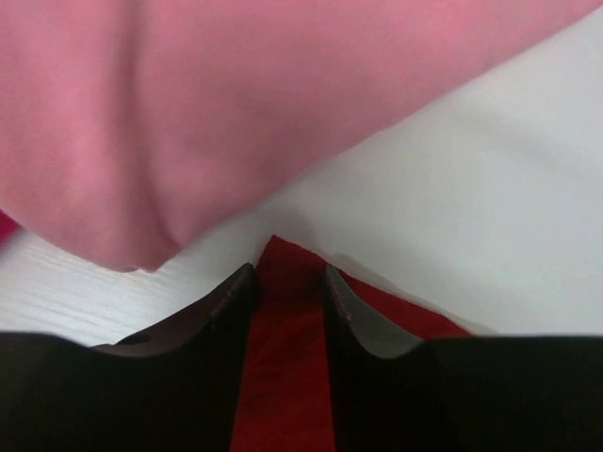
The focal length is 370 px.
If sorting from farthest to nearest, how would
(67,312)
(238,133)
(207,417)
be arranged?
(67,312), (238,133), (207,417)

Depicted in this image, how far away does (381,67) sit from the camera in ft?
0.388

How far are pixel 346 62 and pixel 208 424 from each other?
0.106 metres

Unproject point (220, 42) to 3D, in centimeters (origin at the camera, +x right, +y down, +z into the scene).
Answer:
(-2.2, -5.0, 9.9)

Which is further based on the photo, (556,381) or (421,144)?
(421,144)

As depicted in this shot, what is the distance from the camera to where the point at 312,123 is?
0.116m

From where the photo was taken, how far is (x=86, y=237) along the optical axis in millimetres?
102

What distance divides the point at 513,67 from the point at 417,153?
0.055 m

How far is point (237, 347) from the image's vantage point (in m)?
0.118

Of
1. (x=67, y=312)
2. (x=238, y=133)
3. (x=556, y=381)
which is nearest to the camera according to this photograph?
(x=556, y=381)

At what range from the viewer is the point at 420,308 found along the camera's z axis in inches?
6.53

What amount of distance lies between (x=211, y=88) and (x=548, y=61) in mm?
146

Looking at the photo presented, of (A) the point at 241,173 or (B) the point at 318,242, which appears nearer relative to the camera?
(A) the point at 241,173

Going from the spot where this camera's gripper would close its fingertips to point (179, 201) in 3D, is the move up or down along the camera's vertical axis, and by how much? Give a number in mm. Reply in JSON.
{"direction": "up", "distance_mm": 25}

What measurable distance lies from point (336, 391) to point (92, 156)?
0.291ft

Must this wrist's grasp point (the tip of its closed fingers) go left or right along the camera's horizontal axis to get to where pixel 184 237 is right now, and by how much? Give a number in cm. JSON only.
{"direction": "left", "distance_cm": 3.4}

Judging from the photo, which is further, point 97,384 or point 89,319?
point 89,319

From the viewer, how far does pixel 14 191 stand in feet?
0.294

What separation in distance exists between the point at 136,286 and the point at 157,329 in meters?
0.073

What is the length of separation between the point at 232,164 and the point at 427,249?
97 millimetres

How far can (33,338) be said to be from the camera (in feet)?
0.114

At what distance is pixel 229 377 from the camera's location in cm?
10.6

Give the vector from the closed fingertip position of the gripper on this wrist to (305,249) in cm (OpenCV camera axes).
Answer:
(0.8, -0.8, 0.6)

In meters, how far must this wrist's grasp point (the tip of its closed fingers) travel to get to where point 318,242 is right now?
0.019

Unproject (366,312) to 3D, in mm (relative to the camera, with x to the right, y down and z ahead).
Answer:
(17, 21, 96)

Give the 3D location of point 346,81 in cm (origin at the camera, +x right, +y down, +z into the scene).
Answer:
(1.4, -4.6, 11.6)

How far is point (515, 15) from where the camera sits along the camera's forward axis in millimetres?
131
